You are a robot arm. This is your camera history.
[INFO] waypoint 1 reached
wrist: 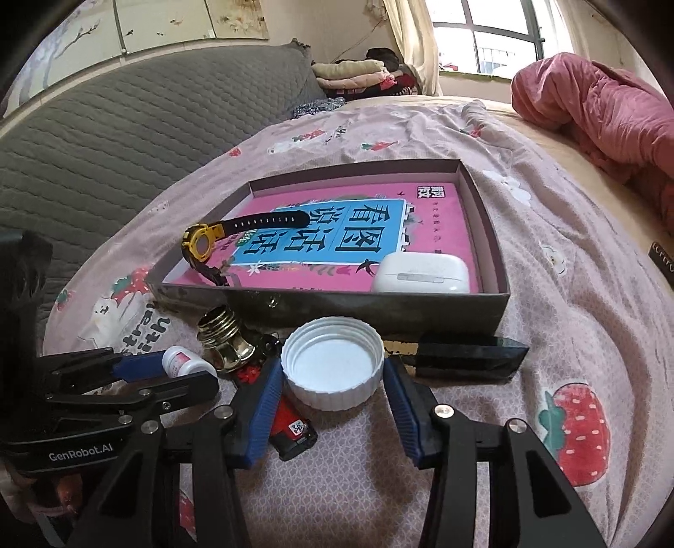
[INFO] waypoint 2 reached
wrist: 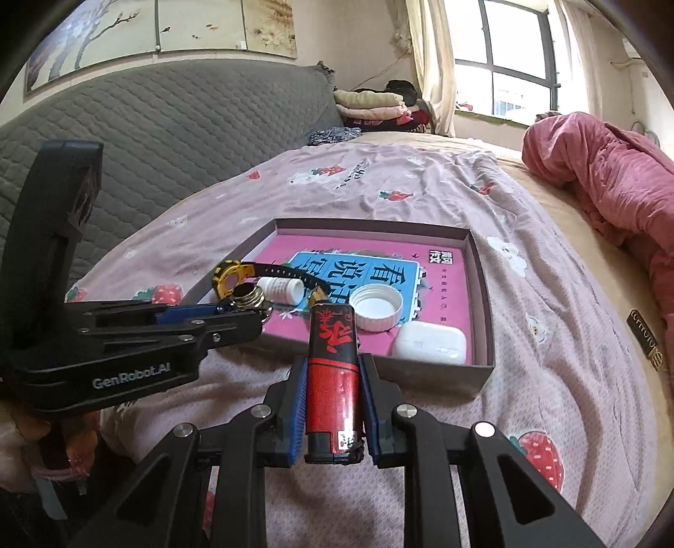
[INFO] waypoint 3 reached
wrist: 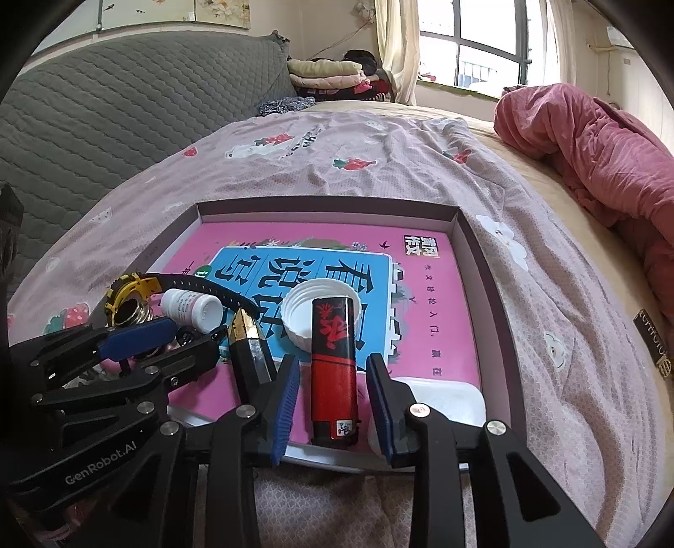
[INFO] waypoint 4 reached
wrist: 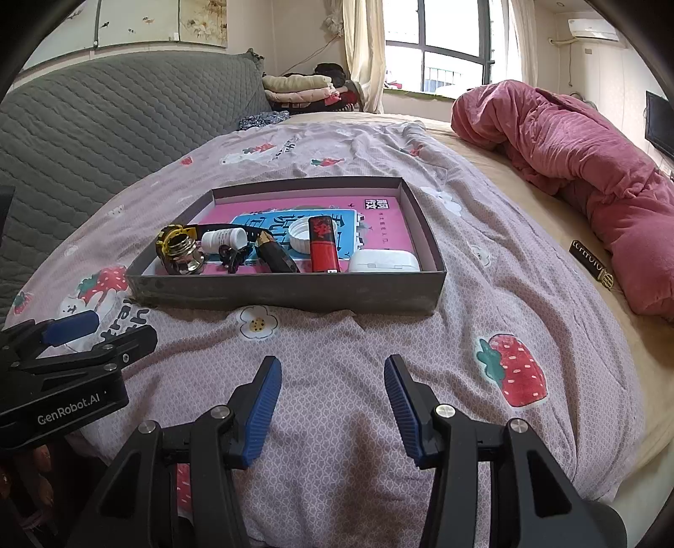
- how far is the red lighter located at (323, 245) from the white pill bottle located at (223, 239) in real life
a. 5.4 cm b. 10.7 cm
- b. 10.7 cm
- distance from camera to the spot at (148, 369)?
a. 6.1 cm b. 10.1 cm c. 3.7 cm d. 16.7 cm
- d. 16.7 cm
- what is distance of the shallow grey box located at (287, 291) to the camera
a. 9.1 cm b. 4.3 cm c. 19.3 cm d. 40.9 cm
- c. 19.3 cm
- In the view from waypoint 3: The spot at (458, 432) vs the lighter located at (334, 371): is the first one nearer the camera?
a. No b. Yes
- b. Yes
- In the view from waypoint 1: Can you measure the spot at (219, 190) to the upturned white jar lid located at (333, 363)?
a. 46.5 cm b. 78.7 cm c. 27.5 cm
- a. 46.5 cm
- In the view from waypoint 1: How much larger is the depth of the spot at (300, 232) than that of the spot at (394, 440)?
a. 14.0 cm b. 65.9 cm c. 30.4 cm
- a. 14.0 cm
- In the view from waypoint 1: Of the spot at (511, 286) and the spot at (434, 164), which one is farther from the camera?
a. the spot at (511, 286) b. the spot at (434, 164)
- b. the spot at (434, 164)
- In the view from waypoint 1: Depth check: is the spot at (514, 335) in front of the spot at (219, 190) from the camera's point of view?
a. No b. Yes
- b. Yes
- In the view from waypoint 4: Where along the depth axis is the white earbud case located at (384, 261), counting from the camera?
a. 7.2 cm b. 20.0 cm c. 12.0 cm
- b. 20.0 cm
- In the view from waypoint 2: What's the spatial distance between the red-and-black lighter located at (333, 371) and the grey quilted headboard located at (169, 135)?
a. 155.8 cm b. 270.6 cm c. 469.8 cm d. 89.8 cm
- d. 89.8 cm
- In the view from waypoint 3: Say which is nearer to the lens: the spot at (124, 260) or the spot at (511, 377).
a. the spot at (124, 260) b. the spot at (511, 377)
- b. the spot at (511, 377)
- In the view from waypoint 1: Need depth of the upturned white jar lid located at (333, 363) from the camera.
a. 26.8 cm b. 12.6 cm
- b. 12.6 cm
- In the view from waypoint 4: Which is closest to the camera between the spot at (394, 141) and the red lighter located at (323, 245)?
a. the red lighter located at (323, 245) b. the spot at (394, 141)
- a. the red lighter located at (323, 245)
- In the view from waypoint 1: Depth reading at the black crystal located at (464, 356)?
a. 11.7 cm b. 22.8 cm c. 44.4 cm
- a. 11.7 cm
